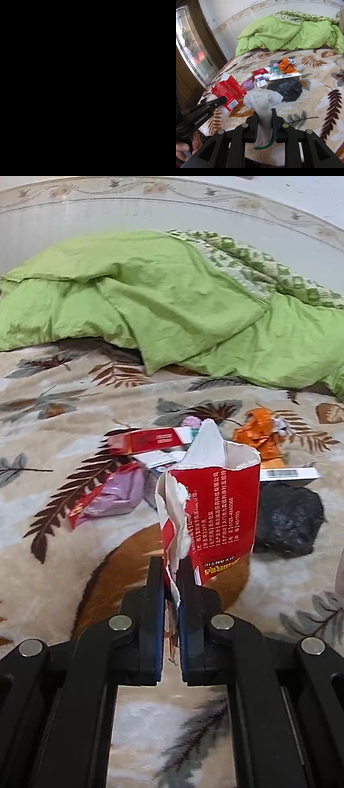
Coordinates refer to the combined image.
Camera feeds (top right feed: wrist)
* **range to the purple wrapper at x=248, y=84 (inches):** 13
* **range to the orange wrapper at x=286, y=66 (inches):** 12
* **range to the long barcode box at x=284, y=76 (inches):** 10
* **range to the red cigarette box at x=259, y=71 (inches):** 15
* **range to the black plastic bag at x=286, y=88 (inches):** 9
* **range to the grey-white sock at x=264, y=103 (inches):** 5
